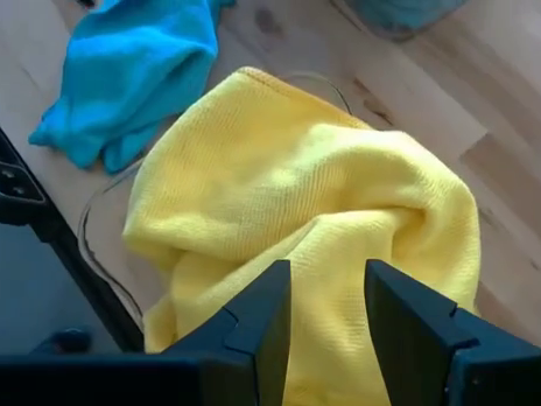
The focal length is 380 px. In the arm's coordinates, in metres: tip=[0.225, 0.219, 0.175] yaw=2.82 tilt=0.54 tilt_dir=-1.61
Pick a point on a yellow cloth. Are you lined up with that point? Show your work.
Yellow cloth: pixel (273, 181)
Where the gripper would land: (341, 274)
Error right in the picture ≈ -0.033 m
Error up in the picture ≈ 0.044 m
Picture right, in the arm's axes = (cos(yaw), sin(yaw)) = (cos(2.82), sin(2.82)) = (-0.949, 0.316)
Picture up, in the arm's axes = (-sin(yaw), cos(yaw)) = (-0.316, -0.949)
Move = error right × picture right + error up × picture up = -0.033 × (-0.949, 0.316) + 0.044 × (-0.316, -0.949) = (0.017, -0.052) m
Goal = tip + move = (0.225, 0.219) + (0.017, -0.052) = (0.242, 0.167) m
Length of the move = √(0.017² + (-0.052)²) = 0.055 m
Lined up (within 0.02 m)? 0.055 ≥ 0.02, so no
